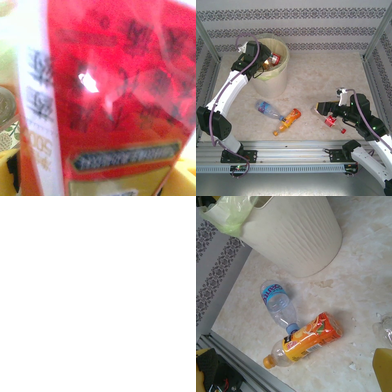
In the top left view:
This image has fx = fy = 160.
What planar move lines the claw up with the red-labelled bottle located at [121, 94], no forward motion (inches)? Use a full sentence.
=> You point straight at the red-labelled bottle located at [121, 94] after moving 0.5 inches right and 1.9 inches up.
